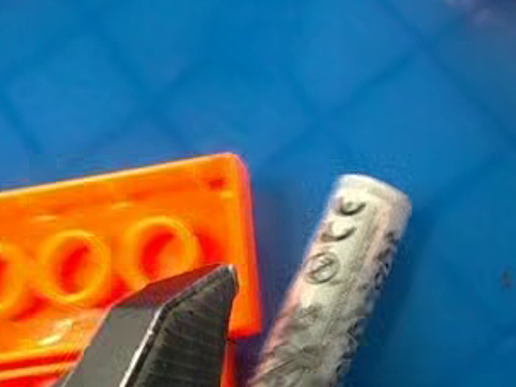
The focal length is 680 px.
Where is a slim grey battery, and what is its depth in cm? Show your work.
Location: (313, 339)
Edges: (283, 303), (361, 335)
Span in pixels = √((361 - 283)² + (335 - 303)²) = 84 px
Real span ≈ 1.4 cm
Distance = focal length · real span / span in pixels = 680 · 1.4 / 84 = 11.3 cm
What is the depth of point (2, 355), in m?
0.11
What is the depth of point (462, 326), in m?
0.12
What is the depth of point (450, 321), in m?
0.12
